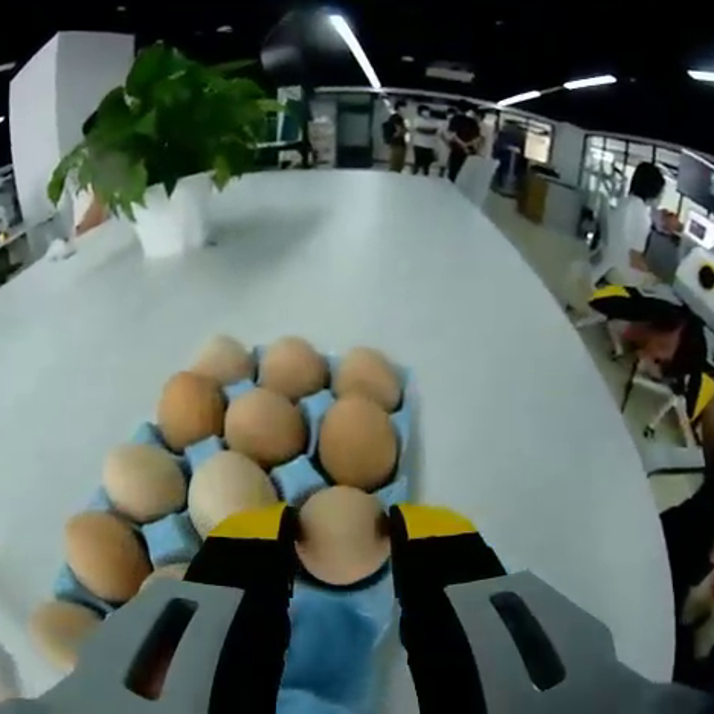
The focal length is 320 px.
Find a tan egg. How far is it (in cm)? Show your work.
Pixel: (357, 435)
Opposite edges: (319, 433), (396, 451)
Size in pixels = √((396 - 319)² + (451 - 433)²) = 79 px
Physical size ≈ 3.8 cm
Distance from the camera = focal length × physical size / size in pixels = 320 × 3.8 / 79 = 15.4 cm
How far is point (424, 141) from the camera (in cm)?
448.6
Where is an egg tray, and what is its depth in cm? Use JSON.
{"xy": [170, 537], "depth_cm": 10.7}
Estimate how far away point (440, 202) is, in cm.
80.9
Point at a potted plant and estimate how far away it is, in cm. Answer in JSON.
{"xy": [170, 135], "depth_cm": 31.4}
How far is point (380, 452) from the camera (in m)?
0.144
